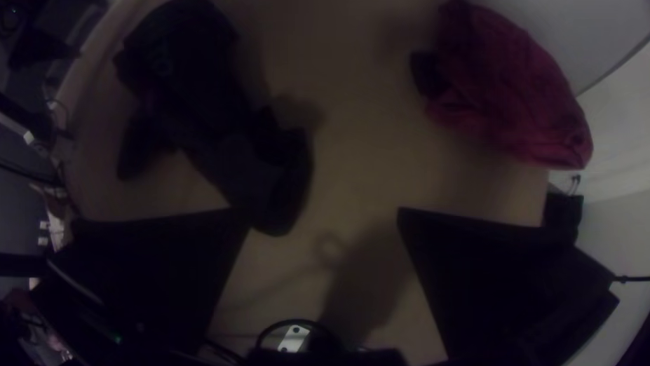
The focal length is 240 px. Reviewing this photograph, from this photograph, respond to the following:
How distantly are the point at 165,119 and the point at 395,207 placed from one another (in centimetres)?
30.5

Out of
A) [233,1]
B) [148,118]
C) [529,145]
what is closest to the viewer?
[529,145]

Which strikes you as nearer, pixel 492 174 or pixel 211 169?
pixel 211 169

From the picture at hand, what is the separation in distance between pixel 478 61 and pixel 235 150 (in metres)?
0.319

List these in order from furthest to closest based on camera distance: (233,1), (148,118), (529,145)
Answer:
(233,1)
(148,118)
(529,145)

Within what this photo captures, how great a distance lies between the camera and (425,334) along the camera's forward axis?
0.265 m

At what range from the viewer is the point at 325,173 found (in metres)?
0.298

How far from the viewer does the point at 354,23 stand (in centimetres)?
32.6

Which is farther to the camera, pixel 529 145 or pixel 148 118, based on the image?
pixel 148 118

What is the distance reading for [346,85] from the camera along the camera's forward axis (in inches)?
12.29

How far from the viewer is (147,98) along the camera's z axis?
0.231 m

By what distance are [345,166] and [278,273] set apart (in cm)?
15.8

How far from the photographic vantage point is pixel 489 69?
231 millimetres

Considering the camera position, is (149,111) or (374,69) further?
(374,69)

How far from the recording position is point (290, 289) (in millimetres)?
280

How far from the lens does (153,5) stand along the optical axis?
364 millimetres

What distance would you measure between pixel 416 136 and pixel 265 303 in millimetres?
295

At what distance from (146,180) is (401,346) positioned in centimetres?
44.7

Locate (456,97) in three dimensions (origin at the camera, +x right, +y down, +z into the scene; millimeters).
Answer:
(169, -105, 261)

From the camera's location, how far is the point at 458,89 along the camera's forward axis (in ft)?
0.823

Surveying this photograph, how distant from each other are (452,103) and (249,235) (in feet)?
1.015

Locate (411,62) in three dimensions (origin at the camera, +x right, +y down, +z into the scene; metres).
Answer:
(0.130, -0.175, 0.308)

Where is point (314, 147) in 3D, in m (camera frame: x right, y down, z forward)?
(-0.013, -0.045, 0.303)
